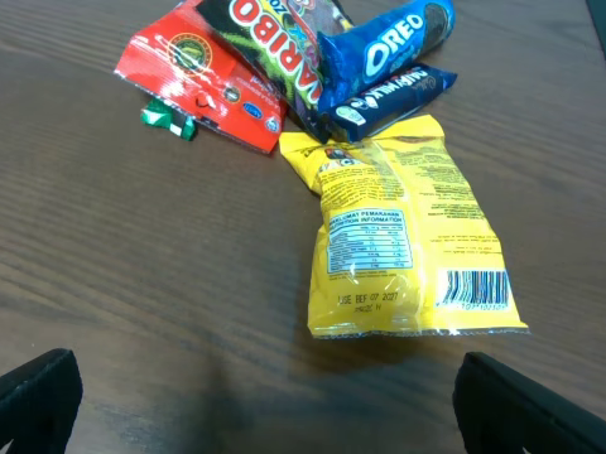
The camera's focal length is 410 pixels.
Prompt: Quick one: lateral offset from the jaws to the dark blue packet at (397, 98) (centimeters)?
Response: Right by 9.4 centimeters

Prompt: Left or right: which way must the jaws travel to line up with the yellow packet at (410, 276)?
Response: Right

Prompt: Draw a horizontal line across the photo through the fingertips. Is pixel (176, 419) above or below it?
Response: Below

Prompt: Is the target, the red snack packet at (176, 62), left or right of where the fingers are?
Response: Left

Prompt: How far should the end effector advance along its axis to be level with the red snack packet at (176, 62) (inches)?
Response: 8.4 inches

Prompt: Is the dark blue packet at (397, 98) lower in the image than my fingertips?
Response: No

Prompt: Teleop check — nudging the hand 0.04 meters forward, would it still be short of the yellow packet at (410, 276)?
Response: Yes

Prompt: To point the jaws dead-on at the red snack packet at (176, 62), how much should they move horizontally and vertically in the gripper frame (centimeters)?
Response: Left by 5.7 centimeters, up by 5.2 centimeters

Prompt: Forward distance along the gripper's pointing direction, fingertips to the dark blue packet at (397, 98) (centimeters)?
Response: 23.0 centimeters

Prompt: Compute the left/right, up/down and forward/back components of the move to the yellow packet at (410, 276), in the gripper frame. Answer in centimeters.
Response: Right by 6.9 centimeters, down by 3.3 centimeters, forward by 9.2 centimeters

